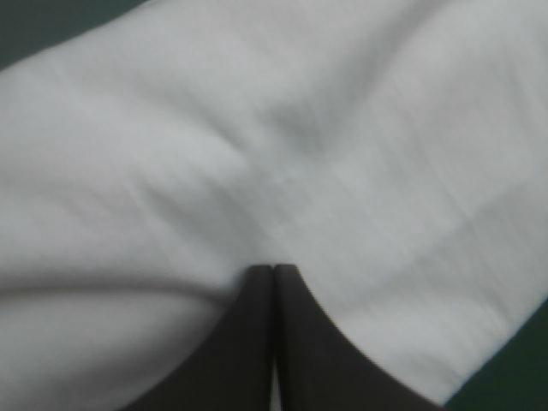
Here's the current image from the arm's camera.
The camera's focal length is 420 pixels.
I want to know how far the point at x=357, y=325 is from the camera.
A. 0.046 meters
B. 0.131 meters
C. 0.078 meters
B
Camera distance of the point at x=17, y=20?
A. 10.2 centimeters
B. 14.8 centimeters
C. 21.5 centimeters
A
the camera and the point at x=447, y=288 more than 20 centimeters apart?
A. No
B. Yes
A
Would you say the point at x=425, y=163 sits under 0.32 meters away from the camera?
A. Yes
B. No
A
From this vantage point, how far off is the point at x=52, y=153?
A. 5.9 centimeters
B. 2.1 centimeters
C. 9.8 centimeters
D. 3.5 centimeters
C
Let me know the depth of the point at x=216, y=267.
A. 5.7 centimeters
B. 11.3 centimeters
B
